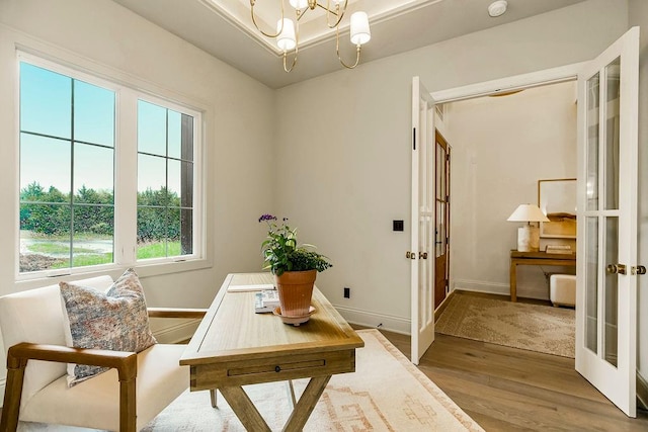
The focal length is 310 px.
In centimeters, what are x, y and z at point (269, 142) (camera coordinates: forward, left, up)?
(391, 69, 94)

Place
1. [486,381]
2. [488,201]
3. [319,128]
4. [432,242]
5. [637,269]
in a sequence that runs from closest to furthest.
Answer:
1. [637,269]
2. [486,381]
3. [432,242]
4. [319,128]
5. [488,201]

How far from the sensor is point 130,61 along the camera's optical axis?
96.3 inches

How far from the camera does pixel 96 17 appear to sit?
2.23m

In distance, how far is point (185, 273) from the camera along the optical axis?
288 cm

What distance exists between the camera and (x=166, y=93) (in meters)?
2.70

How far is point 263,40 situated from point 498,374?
3497 millimetres

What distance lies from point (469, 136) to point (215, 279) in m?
4.53

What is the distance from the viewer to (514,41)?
2.57 metres

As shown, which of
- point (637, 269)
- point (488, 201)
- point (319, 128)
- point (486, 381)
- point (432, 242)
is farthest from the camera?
point (488, 201)

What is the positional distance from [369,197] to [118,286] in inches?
93.6

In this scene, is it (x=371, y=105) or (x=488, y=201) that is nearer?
(x=371, y=105)

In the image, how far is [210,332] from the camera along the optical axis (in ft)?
4.07

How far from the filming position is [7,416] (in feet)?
4.17

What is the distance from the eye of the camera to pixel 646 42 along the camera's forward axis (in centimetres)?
195

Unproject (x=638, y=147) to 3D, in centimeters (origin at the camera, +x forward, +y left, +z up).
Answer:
(199, -204, 45)

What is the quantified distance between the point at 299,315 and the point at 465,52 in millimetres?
2785

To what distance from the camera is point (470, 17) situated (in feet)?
8.32

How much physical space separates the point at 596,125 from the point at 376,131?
5.84 ft

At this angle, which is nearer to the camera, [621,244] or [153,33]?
[621,244]

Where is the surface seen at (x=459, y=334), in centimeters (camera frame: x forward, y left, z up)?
(312, -137, -120)

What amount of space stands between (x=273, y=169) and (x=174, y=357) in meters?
2.74

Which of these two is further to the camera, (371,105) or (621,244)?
(371,105)
